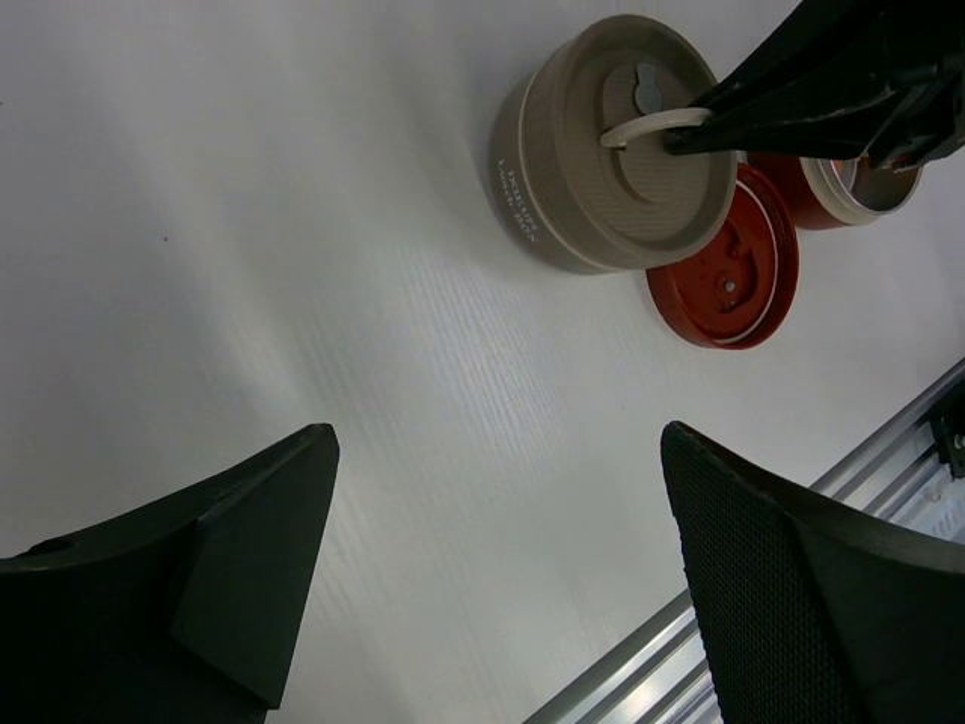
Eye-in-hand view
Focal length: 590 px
If this photo were mirrored horizontally, on which side of the gripper would the red lid appear, right or left? Return JSON. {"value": "left"}
If the image were rotated by two quarter turns, would the red lid sit on the right or left? Return JSON. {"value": "left"}
